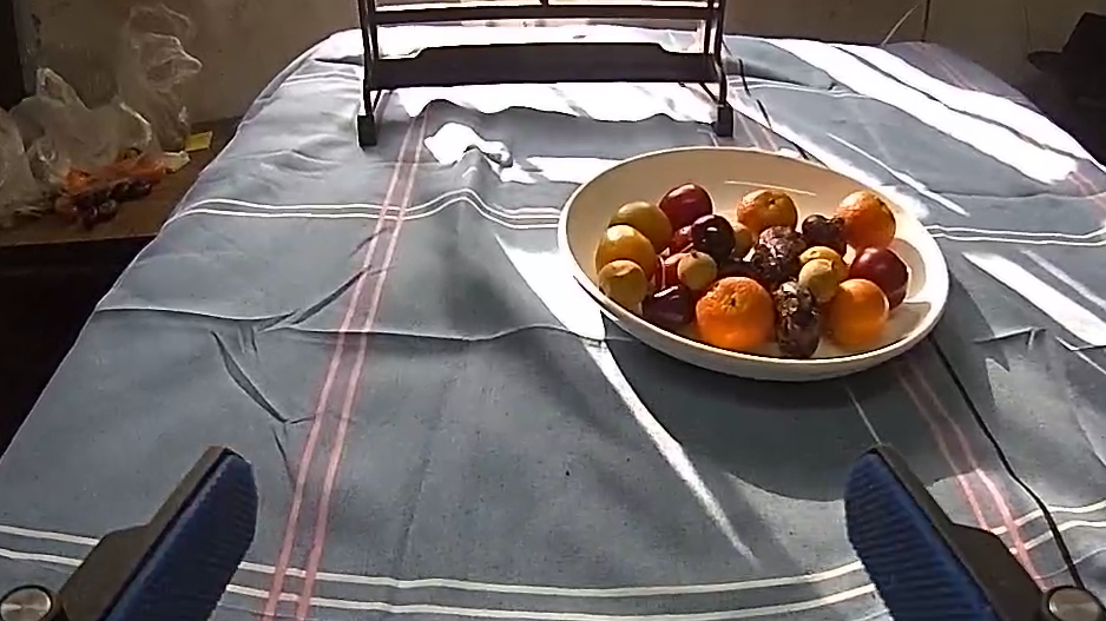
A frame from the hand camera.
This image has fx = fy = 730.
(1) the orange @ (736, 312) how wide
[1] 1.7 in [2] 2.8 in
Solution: 1
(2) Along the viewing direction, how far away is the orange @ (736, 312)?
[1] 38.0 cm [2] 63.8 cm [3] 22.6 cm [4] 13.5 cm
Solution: 1
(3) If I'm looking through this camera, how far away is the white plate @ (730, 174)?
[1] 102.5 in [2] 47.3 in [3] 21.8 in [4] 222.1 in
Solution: 3
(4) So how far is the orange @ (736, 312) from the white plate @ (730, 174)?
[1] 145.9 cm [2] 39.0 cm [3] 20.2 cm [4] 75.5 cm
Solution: 3
